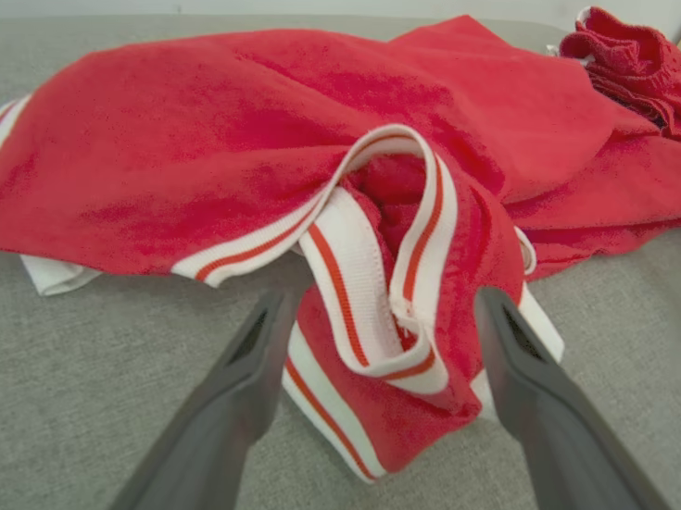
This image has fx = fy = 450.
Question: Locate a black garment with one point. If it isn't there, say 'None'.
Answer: None

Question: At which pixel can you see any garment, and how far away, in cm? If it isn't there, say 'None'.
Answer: (x=196, y=126), 16.5 cm

